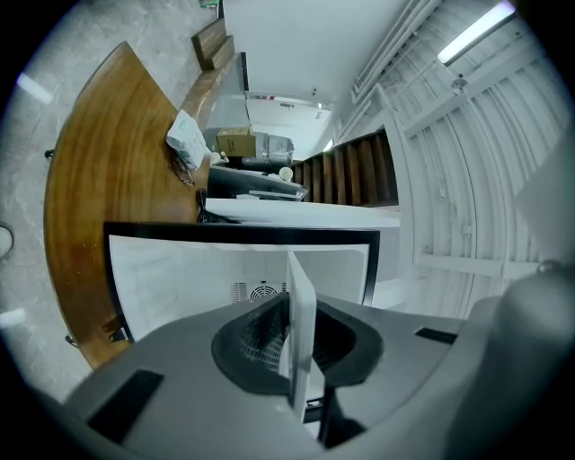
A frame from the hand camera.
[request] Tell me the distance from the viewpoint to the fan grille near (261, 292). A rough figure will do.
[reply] Roughly 0.4 m.
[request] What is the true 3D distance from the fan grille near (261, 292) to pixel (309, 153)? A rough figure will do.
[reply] Roughly 5.2 m.
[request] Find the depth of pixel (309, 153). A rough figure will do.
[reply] Roughly 4.6 m.
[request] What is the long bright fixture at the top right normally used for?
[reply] It is used to light the room.
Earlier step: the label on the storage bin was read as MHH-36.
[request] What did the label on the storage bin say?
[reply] It said MHH-36.
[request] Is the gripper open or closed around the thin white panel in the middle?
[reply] It looks closed, with the thin white panel between its dark fingers.
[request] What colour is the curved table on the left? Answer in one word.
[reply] Brown
